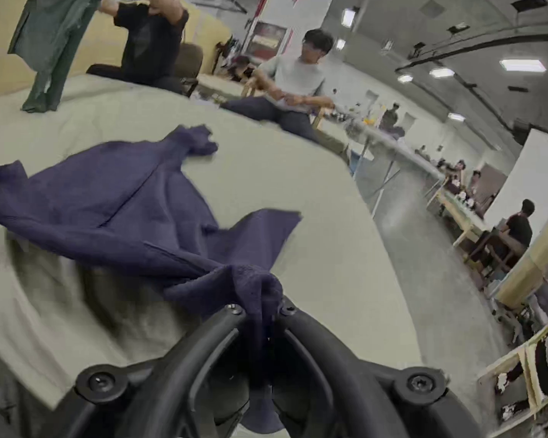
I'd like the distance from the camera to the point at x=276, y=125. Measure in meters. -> 1.333 m from the camera.
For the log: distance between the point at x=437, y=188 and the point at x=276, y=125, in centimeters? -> About 421.0 cm.
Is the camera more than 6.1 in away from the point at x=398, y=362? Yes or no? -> Yes.
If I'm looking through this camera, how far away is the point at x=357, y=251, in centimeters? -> It's 46.9 cm away.
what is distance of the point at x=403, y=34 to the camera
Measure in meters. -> Around 5.495 m.
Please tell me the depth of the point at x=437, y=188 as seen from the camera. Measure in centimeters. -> 374.6 cm or so.
